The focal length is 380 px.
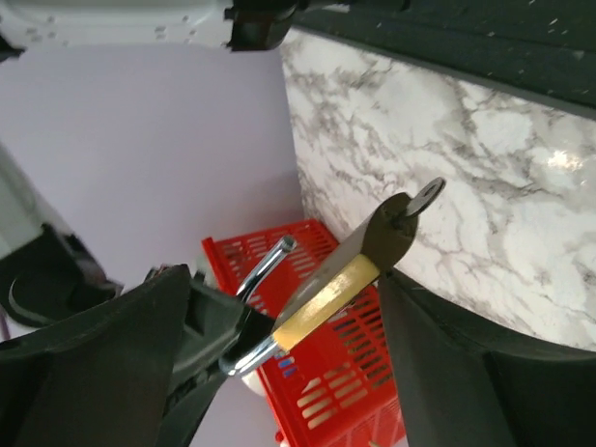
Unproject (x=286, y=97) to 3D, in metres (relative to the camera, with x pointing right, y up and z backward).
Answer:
(-0.023, 0.248, -0.751)

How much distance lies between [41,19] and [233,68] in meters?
0.401

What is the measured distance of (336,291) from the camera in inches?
4.69

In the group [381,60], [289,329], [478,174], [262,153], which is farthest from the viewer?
[262,153]

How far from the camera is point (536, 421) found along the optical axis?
2.18 inches

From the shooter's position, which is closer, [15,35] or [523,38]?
[523,38]

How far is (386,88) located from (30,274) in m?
0.383

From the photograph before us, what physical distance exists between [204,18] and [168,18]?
31 millimetres

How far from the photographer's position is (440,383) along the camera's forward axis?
0.288 feet

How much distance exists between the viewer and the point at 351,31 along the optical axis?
45.5 centimetres

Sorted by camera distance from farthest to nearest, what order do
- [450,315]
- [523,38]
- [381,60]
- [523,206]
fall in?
[381,60] → [523,206] → [523,38] → [450,315]

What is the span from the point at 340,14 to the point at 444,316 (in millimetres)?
461

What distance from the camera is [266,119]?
2.494 ft

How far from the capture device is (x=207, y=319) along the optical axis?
0.195m

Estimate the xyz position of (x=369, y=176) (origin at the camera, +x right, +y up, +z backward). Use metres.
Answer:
(0.101, 0.067, -0.538)

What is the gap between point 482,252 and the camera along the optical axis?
38.1 centimetres

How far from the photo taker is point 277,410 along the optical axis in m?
0.477

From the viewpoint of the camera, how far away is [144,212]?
2.461ft

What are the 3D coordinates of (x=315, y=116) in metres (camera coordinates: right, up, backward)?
(0.029, 0.179, -0.634)

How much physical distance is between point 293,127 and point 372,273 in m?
0.669

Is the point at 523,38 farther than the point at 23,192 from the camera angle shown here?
No

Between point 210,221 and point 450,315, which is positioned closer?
point 450,315

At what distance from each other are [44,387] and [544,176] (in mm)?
328
